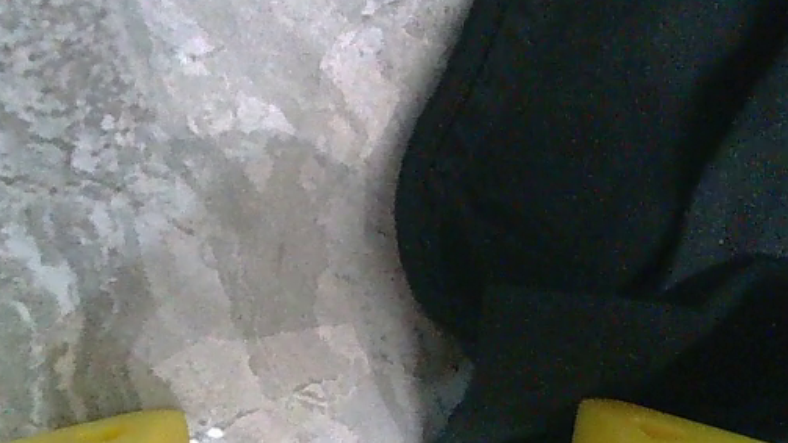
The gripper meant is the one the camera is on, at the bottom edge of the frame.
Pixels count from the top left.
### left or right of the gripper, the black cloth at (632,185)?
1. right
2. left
1.

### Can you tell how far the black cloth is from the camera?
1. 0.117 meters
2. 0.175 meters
1.

